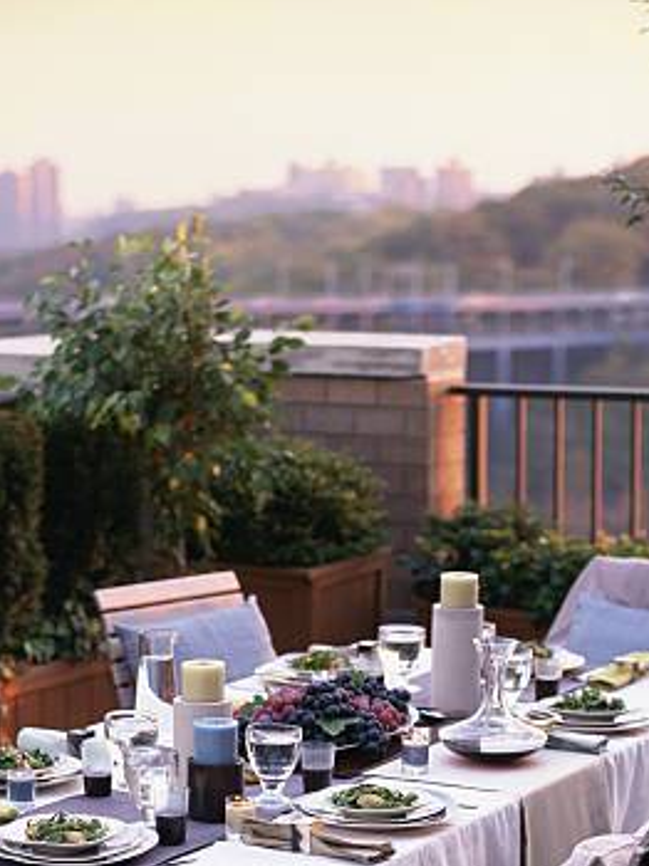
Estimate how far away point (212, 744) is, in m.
4.492
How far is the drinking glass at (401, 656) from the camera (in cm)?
544.5
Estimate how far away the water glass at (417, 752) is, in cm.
480.1
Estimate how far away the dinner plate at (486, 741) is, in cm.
496.9
